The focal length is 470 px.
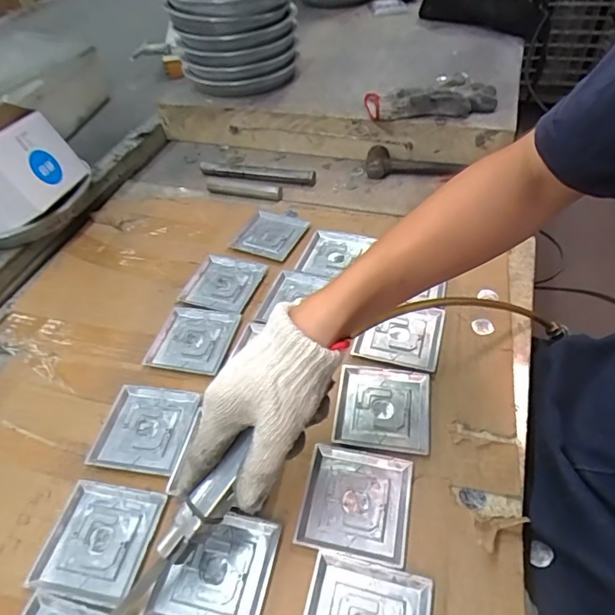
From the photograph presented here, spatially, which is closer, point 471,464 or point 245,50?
point 471,464

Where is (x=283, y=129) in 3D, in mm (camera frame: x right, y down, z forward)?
(-40, -294, 784)

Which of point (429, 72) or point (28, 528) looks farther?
point (429, 72)

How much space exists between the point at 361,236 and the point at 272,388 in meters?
0.365

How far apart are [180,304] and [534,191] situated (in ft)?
1.343

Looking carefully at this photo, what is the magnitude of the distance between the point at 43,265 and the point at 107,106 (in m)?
0.580

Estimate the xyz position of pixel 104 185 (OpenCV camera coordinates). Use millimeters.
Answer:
(-341, -205, 800)

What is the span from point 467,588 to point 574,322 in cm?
127.6

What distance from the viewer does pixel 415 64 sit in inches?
32.63

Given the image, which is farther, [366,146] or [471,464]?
[366,146]

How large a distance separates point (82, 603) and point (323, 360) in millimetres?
273

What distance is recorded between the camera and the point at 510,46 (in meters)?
0.864

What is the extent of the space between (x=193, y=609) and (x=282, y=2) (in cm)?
83.6

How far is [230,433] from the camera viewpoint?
1.131 ft

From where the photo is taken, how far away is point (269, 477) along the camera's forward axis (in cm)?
33.7

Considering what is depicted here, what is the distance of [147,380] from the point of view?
524 millimetres

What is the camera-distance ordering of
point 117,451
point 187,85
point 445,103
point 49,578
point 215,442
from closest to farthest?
point 215,442
point 49,578
point 117,451
point 445,103
point 187,85

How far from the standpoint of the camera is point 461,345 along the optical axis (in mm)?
513

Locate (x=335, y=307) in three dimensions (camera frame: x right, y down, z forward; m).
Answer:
(0.020, 0.000, 0.335)

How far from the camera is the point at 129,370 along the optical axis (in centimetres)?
53.4

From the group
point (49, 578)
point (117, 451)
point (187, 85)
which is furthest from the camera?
point (187, 85)

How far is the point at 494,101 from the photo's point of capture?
0.714 m

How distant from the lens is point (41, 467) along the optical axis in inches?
18.21
